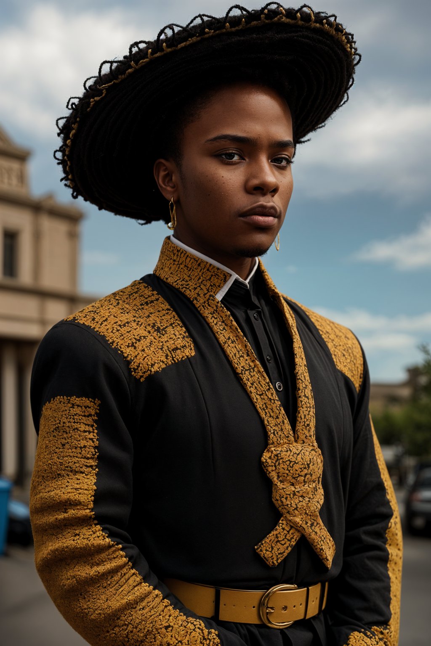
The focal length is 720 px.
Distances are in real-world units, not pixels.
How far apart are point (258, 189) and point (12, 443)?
936 inches

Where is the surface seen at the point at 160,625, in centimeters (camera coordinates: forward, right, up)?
(166, -13, -70)

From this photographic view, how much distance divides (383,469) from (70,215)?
2425 cm

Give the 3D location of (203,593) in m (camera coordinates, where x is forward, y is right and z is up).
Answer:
(1.77, -0.03, -0.67)

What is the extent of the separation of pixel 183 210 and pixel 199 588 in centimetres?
101

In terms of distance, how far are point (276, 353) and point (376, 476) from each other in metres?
0.52

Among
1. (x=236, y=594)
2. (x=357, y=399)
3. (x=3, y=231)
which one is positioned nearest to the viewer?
(x=236, y=594)

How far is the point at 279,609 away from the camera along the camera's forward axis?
1810mm

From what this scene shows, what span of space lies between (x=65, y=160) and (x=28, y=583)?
7302mm

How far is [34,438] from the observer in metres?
24.8

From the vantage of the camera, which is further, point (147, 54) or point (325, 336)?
point (325, 336)

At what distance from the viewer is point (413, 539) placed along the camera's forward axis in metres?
14.4

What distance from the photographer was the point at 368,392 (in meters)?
2.33

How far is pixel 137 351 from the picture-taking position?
1839mm

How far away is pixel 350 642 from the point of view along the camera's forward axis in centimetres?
188

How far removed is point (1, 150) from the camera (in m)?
23.6

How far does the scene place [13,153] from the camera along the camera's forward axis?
23.8 m

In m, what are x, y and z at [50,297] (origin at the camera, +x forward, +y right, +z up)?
(24.91, -5.72, 0.87)

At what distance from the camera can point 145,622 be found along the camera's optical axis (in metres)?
1.65

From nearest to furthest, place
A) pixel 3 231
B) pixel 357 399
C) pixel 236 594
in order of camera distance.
pixel 236 594
pixel 357 399
pixel 3 231

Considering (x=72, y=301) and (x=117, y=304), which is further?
(x=72, y=301)

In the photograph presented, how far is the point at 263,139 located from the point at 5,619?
5.97 meters

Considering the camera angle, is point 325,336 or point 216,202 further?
point 325,336
